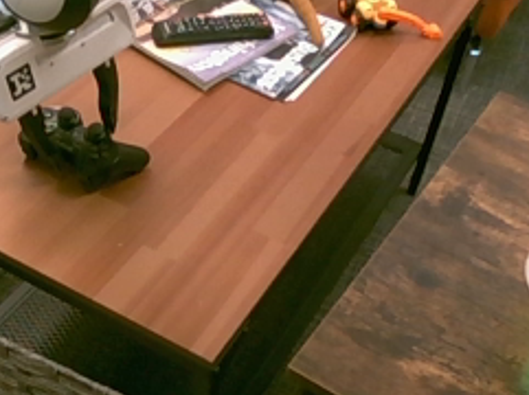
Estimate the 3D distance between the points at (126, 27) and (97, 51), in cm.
4.6
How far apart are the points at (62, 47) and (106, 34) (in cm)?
5.9
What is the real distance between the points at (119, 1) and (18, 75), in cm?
14.1
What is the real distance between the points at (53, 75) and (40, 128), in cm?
6.1
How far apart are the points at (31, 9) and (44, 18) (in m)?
0.01
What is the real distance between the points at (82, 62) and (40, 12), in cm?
20.8
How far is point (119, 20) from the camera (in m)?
0.95
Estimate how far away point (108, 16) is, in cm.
94.0
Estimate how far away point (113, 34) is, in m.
0.95
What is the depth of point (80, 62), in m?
0.93
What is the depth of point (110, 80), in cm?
98.6
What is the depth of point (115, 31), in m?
0.95
